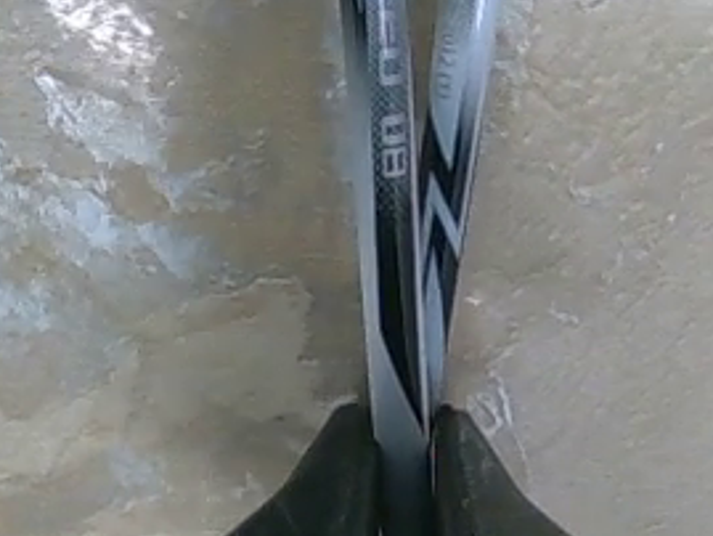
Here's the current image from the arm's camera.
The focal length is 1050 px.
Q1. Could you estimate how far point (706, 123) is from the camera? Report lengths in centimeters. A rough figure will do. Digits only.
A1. 14

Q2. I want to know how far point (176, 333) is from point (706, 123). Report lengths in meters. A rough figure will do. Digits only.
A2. 0.08

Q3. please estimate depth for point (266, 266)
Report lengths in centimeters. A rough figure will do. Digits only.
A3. 14

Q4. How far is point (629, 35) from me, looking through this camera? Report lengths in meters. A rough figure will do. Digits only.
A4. 0.13

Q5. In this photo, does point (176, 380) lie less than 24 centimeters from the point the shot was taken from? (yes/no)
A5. yes

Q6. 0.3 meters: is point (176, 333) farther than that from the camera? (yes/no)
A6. no

